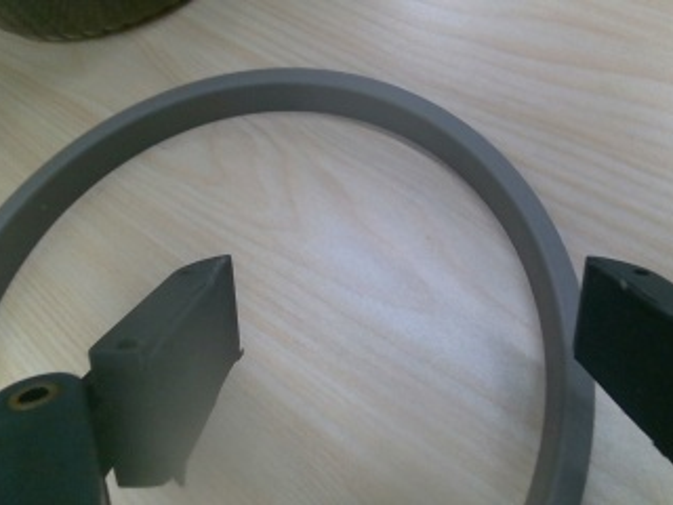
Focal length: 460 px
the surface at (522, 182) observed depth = 141 millimeters
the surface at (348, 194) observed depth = 168 millimeters
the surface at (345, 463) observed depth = 131 millimeters
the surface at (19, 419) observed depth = 59 millimeters
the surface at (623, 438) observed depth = 119 millimeters
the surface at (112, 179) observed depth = 192 millimeters
